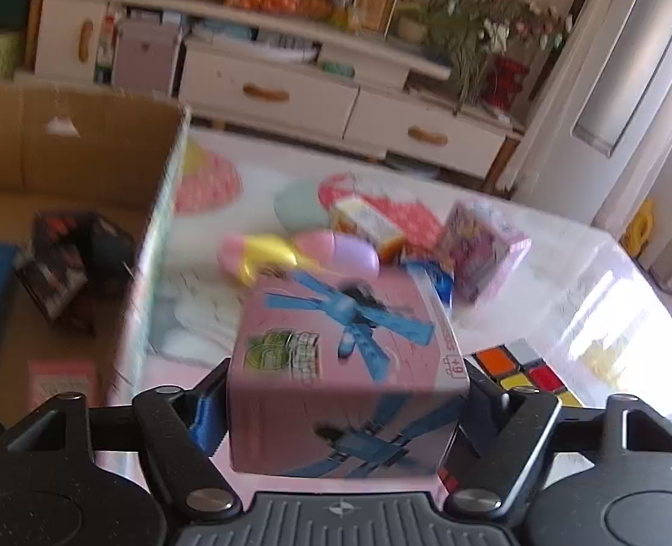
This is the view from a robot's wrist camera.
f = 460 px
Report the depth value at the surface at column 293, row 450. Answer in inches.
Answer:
about 4.7 in
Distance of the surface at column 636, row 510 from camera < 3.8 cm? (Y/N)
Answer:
N
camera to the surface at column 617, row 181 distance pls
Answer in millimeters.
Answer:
about 1408 mm
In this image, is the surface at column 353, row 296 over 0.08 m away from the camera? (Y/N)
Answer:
Y
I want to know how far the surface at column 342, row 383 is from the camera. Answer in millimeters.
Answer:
about 113 mm
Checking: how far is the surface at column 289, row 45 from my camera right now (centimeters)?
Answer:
about 128.4 cm
